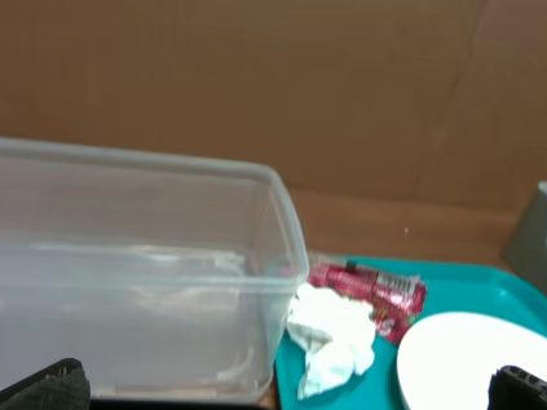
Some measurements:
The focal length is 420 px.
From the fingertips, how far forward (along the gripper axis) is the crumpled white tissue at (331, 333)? approximately 7.2in
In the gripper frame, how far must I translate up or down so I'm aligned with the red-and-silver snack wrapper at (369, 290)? 5.4in down
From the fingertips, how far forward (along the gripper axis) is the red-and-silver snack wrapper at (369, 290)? approximately 9.6in
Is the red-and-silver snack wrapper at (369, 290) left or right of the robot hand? right
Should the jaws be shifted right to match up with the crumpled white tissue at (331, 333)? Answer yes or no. yes
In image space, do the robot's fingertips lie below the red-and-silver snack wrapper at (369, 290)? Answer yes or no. yes
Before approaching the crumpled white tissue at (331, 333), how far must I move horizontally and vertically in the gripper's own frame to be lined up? 1.2in right, 5.3in down
